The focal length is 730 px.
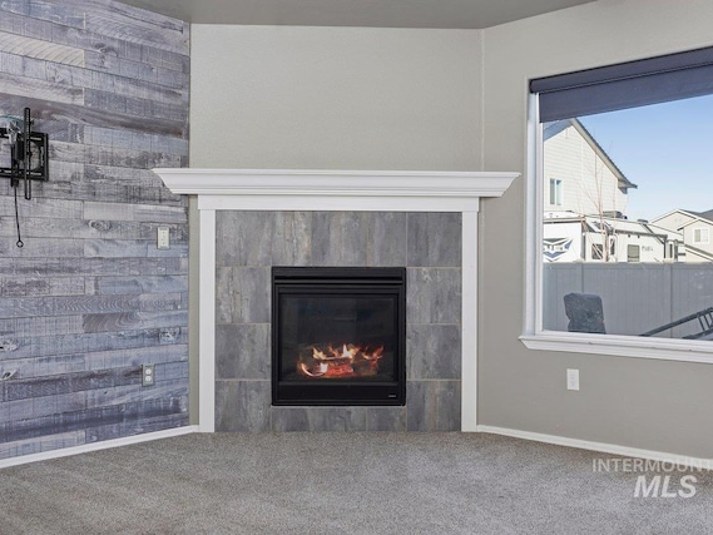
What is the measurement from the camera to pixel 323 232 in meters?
4.24

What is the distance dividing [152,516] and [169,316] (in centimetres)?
159

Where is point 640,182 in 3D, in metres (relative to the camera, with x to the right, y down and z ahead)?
(1.53, -0.46, 3.93)

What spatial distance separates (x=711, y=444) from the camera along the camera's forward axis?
3577 mm

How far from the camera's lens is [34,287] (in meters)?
3.65

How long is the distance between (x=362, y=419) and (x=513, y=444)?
2.82ft

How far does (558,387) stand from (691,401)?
69 cm

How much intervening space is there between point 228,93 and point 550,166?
194cm

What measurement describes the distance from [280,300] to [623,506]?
7.06 feet

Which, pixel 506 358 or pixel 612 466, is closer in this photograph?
pixel 612 466

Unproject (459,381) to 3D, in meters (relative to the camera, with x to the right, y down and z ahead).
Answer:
(0.60, 0.67, 4.30)

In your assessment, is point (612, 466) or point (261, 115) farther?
point (261, 115)

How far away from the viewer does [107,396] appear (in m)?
3.95

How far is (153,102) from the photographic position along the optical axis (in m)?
4.15

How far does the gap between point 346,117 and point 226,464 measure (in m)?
2.10

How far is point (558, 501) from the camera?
303cm

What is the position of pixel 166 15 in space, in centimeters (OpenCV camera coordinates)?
(-109, -145, 416)

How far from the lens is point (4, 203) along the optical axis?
3532 millimetres

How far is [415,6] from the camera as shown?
3988 mm

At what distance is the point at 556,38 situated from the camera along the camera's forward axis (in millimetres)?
4075
